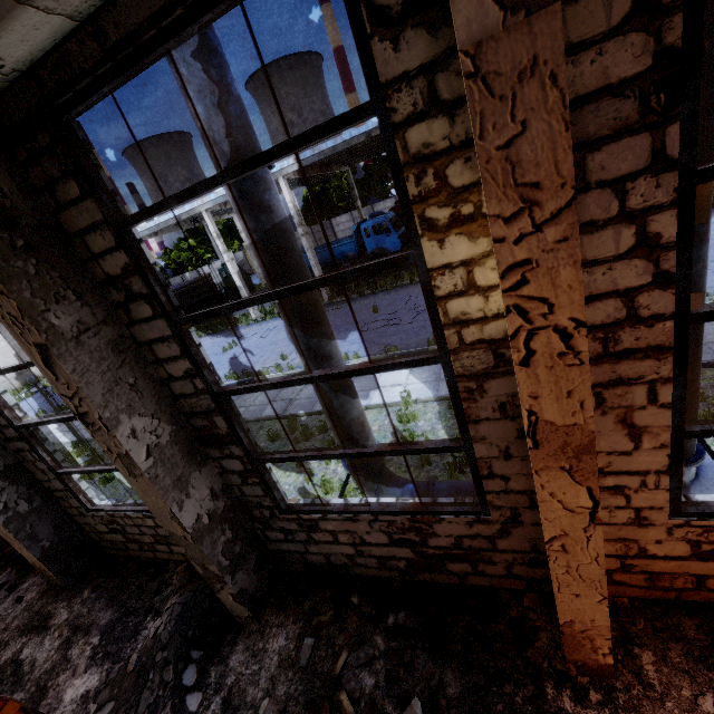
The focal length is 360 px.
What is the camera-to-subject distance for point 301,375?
3.89 metres

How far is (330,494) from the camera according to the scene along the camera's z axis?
7.73 m

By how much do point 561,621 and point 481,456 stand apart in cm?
160

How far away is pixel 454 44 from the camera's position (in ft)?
7.15

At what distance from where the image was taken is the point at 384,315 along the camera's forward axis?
17.2 metres

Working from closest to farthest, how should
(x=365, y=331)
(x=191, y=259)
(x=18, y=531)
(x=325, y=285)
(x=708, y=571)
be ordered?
(x=325, y=285), (x=708, y=571), (x=18, y=531), (x=365, y=331), (x=191, y=259)

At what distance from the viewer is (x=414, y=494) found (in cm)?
582

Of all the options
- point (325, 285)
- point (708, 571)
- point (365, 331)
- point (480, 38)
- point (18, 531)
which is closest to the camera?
point (480, 38)

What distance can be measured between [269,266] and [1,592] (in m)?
9.52

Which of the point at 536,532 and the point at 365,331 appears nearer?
the point at 536,532

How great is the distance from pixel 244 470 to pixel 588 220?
15.2 feet

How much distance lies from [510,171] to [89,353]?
164 inches

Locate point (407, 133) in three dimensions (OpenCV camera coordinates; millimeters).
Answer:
(351, -1547, 2469)

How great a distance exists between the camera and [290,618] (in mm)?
5172

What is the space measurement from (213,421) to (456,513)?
3178 mm

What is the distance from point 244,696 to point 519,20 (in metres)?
6.77

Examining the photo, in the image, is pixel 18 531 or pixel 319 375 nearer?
pixel 319 375

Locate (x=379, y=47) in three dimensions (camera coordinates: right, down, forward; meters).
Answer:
(0.15, -1.98, 2.29)

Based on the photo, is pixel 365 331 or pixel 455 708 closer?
pixel 455 708

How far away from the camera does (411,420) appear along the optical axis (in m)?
8.97

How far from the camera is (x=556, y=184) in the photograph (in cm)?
172

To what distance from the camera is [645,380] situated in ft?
9.31

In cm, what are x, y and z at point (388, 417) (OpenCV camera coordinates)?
(85, 163, 955)
